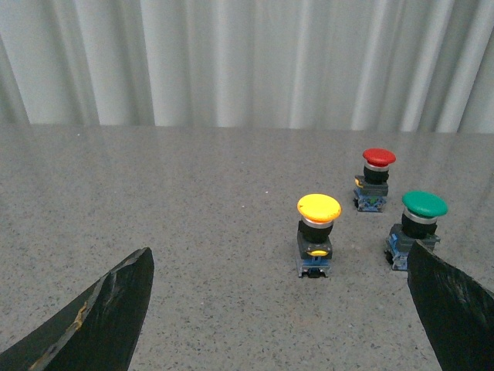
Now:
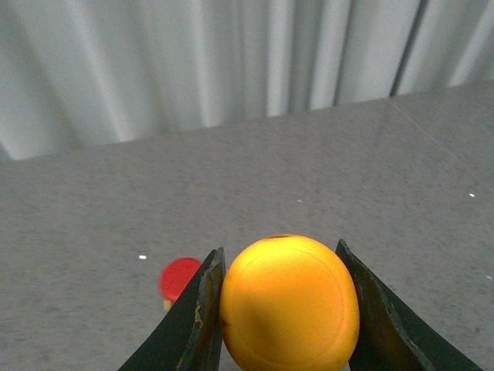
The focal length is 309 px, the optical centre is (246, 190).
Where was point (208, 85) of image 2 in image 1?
[363, 95]
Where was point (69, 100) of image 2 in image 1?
[267, 92]
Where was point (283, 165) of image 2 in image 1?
[419, 153]
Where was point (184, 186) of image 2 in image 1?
[342, 152]
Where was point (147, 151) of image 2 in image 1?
[310, 135]
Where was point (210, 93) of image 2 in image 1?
[363, 102]
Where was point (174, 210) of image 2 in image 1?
[338, 161]
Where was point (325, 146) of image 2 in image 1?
[453, 149]
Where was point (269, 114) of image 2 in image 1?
[402, 128]
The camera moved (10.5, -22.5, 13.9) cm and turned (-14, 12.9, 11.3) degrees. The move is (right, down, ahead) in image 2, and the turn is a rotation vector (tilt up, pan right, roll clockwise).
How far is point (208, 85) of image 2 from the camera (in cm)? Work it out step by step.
Same point in image 1: (363, 95)
Lens distortion: small
With the camera's turn undone = (363, 95) rotated by (14, -12.9, -11.3) degrees = (268, -5)
Disparity in y = -5 - 85 = -90 px
Pixels from centre = -5 - 190 = -195 px
Depth = (focal length * move down - pixels from centre * move ahead) / disparity = (309 * (-22.5) - (-195) * 13.9) / (-90) = (-6952.5 - (-2710.5)) / (-90) = -4242 / (-90) = 47.1 cm
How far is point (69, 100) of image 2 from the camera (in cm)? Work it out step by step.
Same point in image 1: (267, 92)
Lens distortion: small
With the camera's turn undone = (267, 92) rotated by (14, -12.9, -11.3) degrees = (165, 2)
Disparity in y = 2 - 100 = -98 px
Pixels from centre = 2 - 190 = -188 px
Depth = (focal length * move down - pixels from centre * move ahead) / disparity = (309 * (-22.5) - (-188) * 13.9) / (-98) = (-6952.5 - (-2613.2)) / (-98) = -4339.3 / (-98) = 44.3 cm
